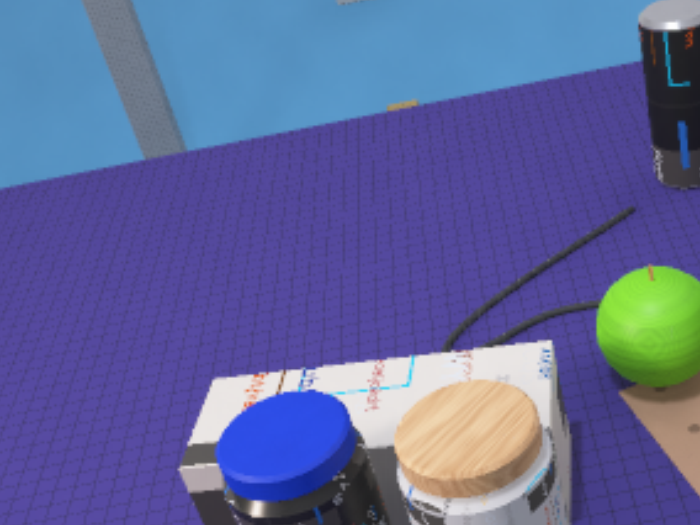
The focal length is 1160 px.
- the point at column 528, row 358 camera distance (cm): 61.2
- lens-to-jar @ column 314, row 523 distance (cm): 51.5
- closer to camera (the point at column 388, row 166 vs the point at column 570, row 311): point at column 570, row 311
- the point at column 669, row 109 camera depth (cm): 81.3
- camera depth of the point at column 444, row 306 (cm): 79.8
